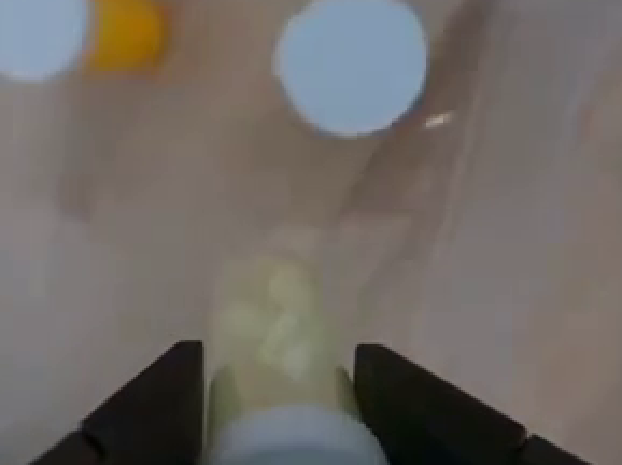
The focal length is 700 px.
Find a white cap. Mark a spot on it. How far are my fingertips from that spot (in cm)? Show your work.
Where the fingertips would meet: at (289, 380), depth ≈ 11.0 cm
White cap: at (351, 59), depth ≈ 12.8 cm
Forward = object depth - fingertip depth = 12.8 - 11.0 = 1.8 cm
Right of the fingertips ≈ 1.3 cm
Down from the fingertips ≈ -5.6 cm
Distance = √(forward² + right² + down²) = √(1.8² + 1.3² + (-5.6)²) = 6.0 cm
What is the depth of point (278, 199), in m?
0.206
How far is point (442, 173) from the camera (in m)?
0.195
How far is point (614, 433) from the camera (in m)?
0.208
